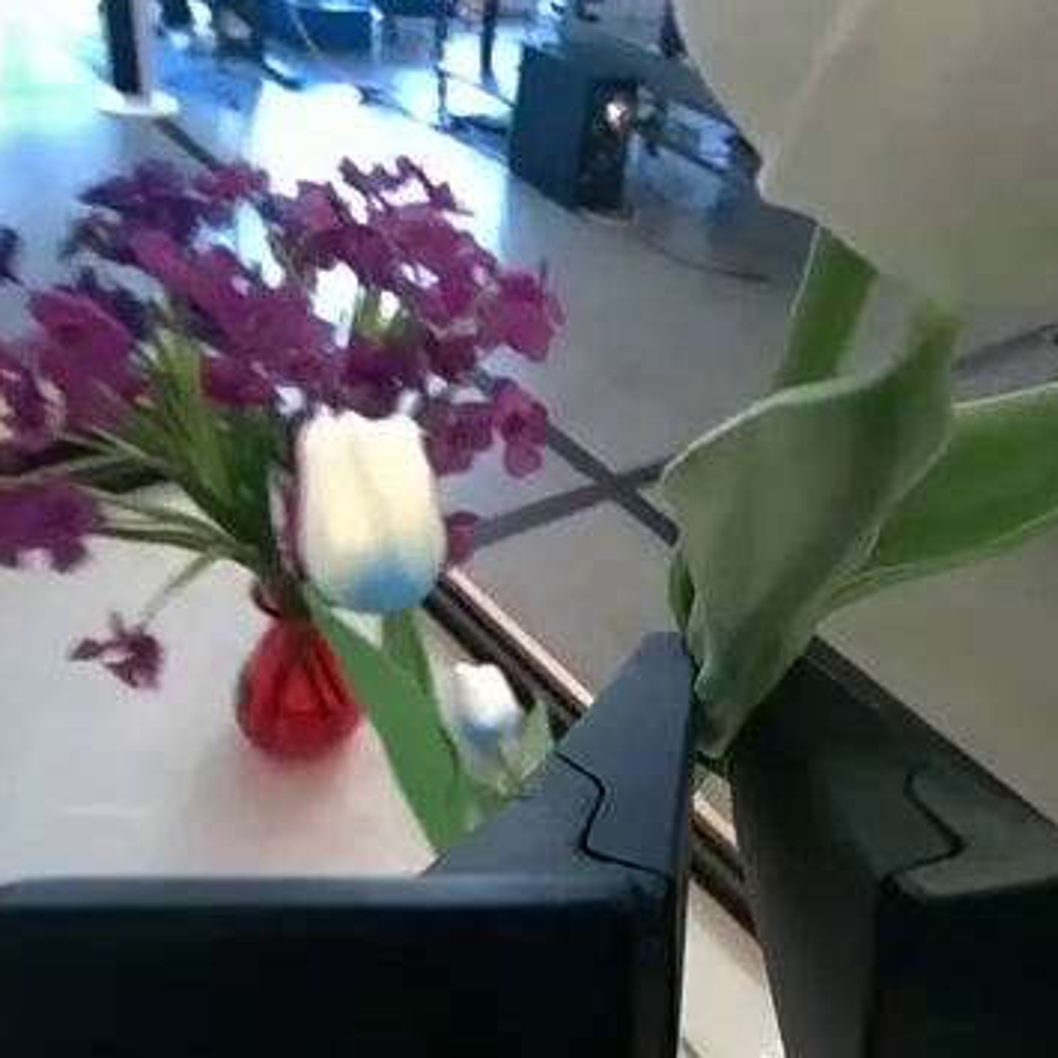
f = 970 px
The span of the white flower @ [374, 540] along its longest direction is 3.6 cm.
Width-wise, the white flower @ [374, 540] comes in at 2.6 cm.
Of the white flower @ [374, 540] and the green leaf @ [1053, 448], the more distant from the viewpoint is the white flower.
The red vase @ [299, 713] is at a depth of 48.8 cm.
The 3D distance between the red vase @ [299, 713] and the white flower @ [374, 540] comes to 34.6 cm.
